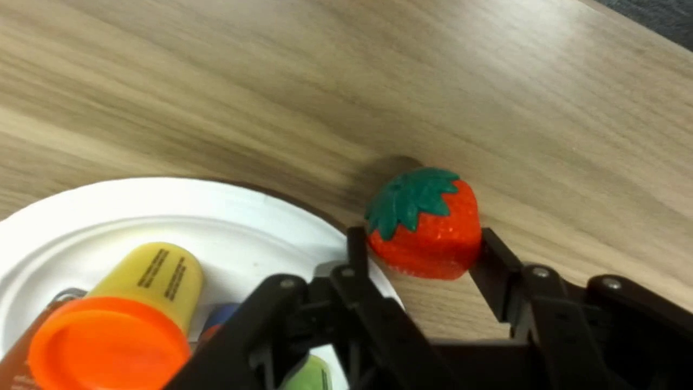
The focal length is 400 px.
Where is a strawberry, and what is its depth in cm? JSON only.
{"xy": [422, 213], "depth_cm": 14.3}
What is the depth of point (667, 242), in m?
0.199
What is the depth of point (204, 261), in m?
0.187
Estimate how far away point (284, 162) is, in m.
0.170
